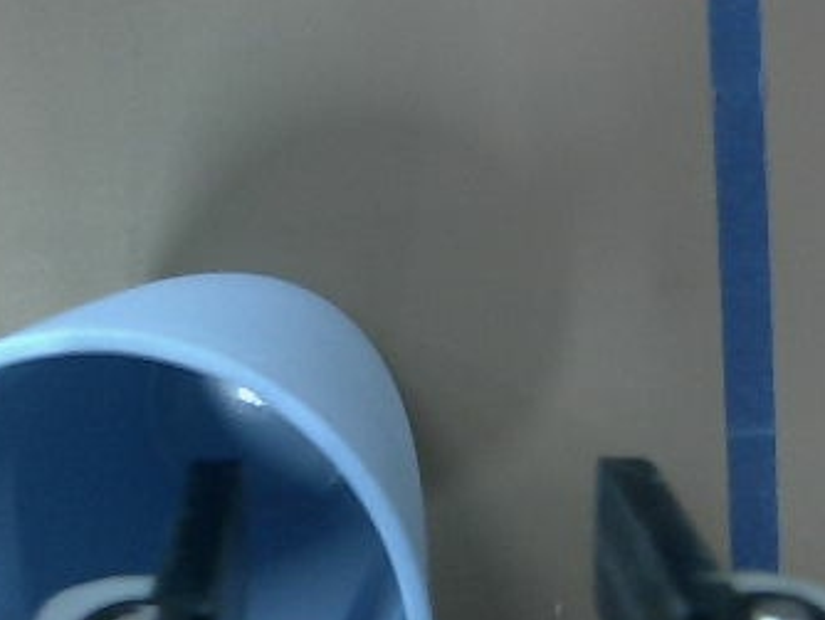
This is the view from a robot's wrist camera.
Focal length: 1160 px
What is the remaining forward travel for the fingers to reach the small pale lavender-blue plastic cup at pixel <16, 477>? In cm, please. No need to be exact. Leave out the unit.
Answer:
3
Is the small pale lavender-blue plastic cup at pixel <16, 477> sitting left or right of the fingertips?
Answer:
left
